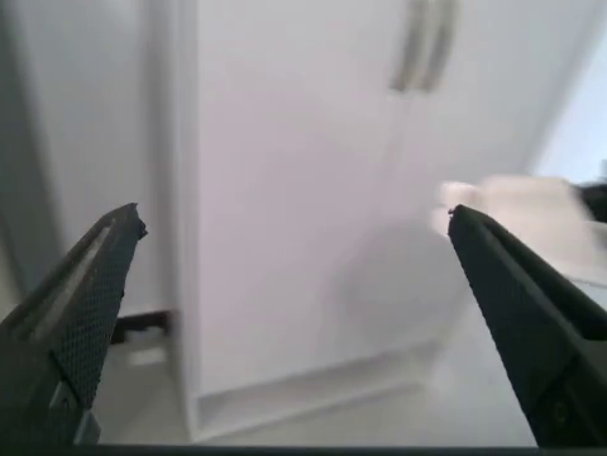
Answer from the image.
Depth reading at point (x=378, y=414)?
77.3 centimeters from the camera.
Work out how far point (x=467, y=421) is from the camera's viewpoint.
About 79.6 centimeters from the camera.
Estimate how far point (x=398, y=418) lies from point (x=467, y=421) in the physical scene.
Somewhere around 13.2 centimeters.
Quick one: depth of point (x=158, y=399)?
I'd estimate 73.0 centimeters.
